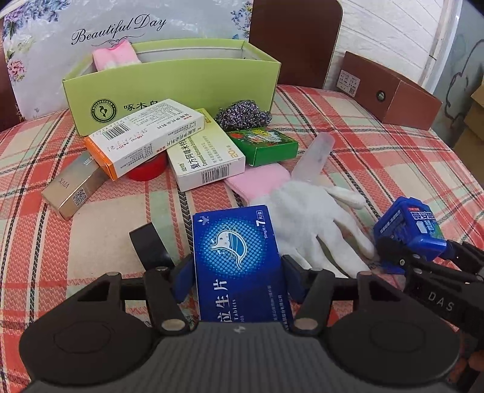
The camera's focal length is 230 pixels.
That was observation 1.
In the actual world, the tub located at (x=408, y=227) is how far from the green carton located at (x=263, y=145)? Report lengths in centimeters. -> 16.0
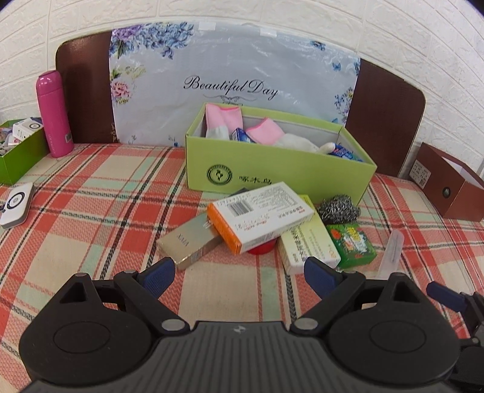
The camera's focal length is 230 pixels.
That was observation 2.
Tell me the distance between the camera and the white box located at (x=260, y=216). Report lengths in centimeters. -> 25.0
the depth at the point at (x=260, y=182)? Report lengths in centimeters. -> 31.9
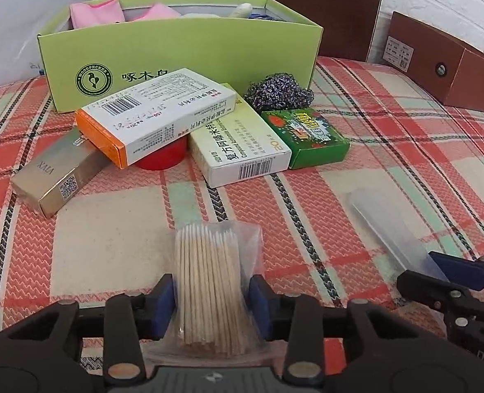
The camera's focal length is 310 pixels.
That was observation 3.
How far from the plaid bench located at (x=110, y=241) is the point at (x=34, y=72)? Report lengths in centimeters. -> 35.1
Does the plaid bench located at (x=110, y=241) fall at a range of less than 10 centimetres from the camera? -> No.
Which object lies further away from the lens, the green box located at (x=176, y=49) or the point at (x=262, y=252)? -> green box located at (x=176, y=49)
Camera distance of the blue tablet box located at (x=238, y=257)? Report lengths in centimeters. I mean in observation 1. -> 13.8
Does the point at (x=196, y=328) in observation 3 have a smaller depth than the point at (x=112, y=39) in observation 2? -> Yes.
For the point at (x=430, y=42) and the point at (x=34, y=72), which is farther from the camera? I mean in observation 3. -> point at (x=430, y=42)
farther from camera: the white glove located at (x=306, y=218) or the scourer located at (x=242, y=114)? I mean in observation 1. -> scourer
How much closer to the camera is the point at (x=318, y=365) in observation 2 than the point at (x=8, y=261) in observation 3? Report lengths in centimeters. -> 11.0
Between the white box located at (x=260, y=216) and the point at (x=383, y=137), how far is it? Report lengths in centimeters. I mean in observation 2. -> 39.2
